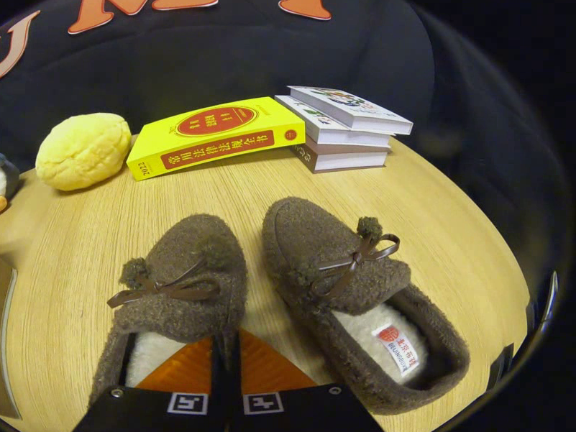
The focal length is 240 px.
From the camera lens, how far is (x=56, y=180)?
213 millimetres

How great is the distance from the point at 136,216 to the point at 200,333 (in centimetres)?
20.3

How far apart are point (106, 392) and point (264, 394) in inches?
2.33

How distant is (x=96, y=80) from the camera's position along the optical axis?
33.1cm

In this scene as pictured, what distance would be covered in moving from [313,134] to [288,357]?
0.329m

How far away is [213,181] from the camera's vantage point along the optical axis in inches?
12.12

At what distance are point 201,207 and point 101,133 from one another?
0.658 feet

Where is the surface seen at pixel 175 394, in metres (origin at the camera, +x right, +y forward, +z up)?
(-0.034, 0.052, -0.072)

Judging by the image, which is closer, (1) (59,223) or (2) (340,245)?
(2) (340,245)

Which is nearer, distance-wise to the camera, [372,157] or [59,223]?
[59,223]

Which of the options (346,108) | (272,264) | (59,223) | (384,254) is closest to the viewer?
(384,254)

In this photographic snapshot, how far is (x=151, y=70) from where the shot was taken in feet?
1.251

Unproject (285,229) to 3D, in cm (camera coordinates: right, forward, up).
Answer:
(-0.2, 17.5, -1.1)

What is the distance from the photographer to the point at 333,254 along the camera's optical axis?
14.2cm

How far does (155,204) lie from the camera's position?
0.854ft

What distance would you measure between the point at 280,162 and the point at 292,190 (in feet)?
0.258

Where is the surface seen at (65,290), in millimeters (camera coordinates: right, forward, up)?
(-215, 144, -83)

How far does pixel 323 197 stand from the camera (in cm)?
30.7

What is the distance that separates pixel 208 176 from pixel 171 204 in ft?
0.256

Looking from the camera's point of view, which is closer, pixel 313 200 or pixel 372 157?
pixel 313 200

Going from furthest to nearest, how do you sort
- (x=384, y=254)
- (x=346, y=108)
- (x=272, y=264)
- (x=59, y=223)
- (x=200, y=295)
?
(x=346, y=108), (x=59, y=223), (x=272, y=264), (x=384, y=254), (x=200, y=295)

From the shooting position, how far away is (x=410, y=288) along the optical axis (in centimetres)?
13.2

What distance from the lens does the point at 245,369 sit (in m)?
0.085
